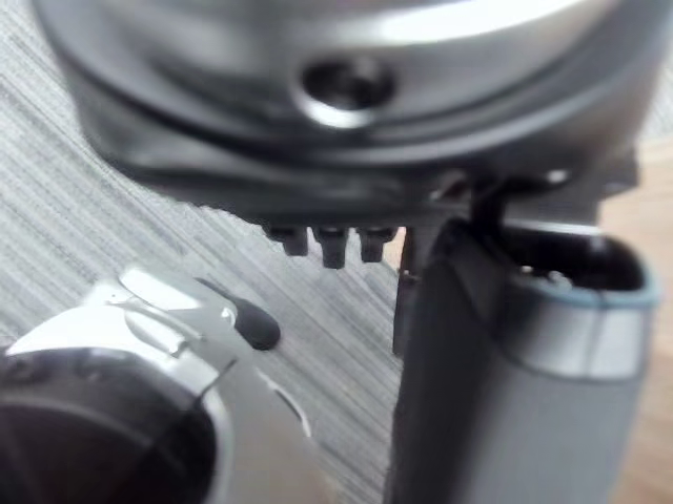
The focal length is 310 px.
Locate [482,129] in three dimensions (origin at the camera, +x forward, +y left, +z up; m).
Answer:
(0.047, -0.019, 0.021)

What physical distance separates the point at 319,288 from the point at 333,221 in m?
0.56

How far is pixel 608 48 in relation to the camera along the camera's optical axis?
1.68 inches

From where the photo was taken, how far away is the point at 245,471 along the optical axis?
158mm

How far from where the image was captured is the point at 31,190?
0.49m

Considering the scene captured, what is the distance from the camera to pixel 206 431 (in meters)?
0.16

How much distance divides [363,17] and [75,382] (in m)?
0.21

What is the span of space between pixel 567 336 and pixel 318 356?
632 mm

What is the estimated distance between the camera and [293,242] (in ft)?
0.45

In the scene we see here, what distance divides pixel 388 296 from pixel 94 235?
0.54 meters

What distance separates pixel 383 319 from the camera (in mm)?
682

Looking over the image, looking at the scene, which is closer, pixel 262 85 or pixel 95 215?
pixel 262 85

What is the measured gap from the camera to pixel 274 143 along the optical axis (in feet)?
0.16

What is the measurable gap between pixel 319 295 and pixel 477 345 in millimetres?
599

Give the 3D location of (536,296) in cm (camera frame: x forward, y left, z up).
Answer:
(4.0, -2.3, -0.3)

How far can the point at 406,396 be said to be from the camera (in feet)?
0.20

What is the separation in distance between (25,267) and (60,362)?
0.49 meters

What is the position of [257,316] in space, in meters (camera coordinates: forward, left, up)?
(0.580, 0.173, -0.083)

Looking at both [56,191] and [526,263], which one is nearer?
[526,263]

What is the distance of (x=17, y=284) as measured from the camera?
0.49 m

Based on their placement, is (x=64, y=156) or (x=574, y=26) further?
(x=64, y=156)
